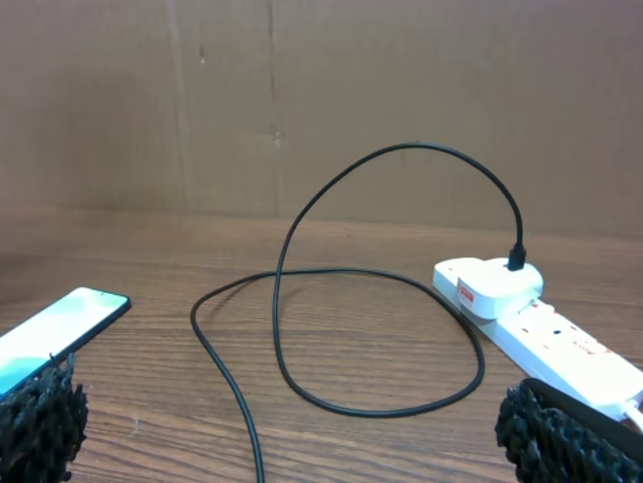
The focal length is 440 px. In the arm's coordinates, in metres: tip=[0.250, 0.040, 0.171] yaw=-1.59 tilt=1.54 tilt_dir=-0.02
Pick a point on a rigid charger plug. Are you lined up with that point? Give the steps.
Rigid charger plug: at (492, 293)
Going straight down, the gripper lands: below the image
Error right in the image ≈ 0.154 m
Error up in the image ≈ 0.238 m
Image right, in the arm's axes = (cos(yaw), sin(yaw)) = (cos(-1.59), sin(-1.59)) = (-0.019, -1.000)
Image up, in the arm's axes = (-sin(yaw), cos(yaw)) = (1.000, -0.019)
Move = error right × image right + error up × image up = 0.154 × (-0.019, -1.000) + 0.238 × (1.000, -0.019) = (0.235, -0.159) m
New position = tip + move = (0.250, 0.040) + (0.235, -0.159) = (0.485, -0.119) m
Distance to move = √(0.235² + (-0.159)²) = 0.284 m
Lined up (within 0.02 m)? 0.284 ≥ 0.02, so no
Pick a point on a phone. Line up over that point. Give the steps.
Phone: at (55, 333)
Going straight down, the gripper lands: below the image
Error right in the image ≈ -0.236 m
Error up in the image ≈ 0.250 m
Image right, in the arm's axes = (cos(yaw), sin(yaw)) = (cos(-1.59), sin(-1.59)) = (-0.019, -1.000)
Image up, in the arm's axes = (-sin(yaw), cos(yaw)) = (1.000, -0.019)
Move = error right × image right + error up × image up = -0.236 × (-0.019, -1.000) + 0.250 × (1.000, -0.019) = (0.254, 0.231) m
New position = tip + move = (0.250, 0.040) + (0.254, 0.231) = (0.504, 0.271) m
Distance to move = √(0.254² + 0.231²) = 0.343 m
Already lined up (within 0.02 m)? 0.343 ≥ 0.02, so no
